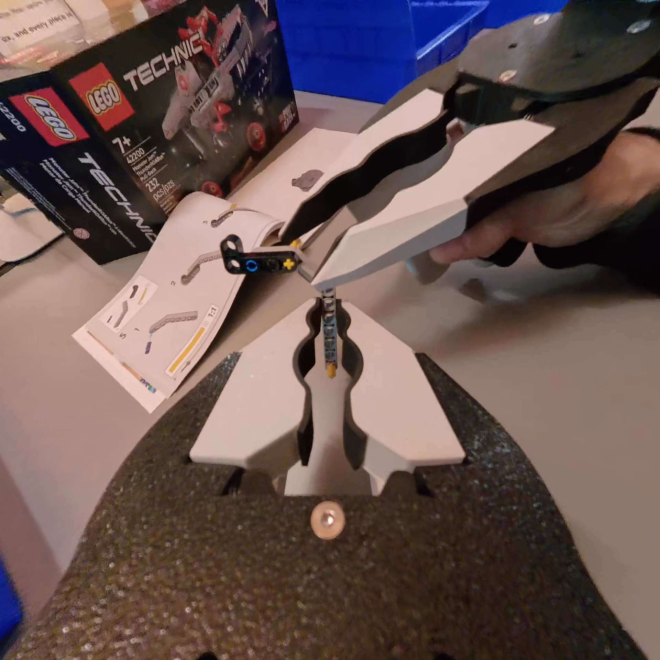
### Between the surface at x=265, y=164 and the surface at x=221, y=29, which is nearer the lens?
surface at x=221, y=29

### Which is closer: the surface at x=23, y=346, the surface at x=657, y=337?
surface at x=657, y=337

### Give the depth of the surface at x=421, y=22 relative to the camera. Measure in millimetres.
441

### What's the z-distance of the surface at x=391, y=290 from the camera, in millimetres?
223

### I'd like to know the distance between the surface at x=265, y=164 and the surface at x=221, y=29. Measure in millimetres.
119

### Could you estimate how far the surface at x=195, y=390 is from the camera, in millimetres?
82

